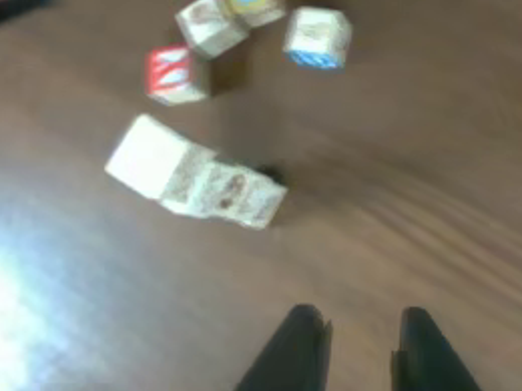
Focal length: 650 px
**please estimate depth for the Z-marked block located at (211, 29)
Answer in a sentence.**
Its depth is about 44.5 centimetres.

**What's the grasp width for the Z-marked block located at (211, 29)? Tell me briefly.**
Something like 3.6 centimetres.

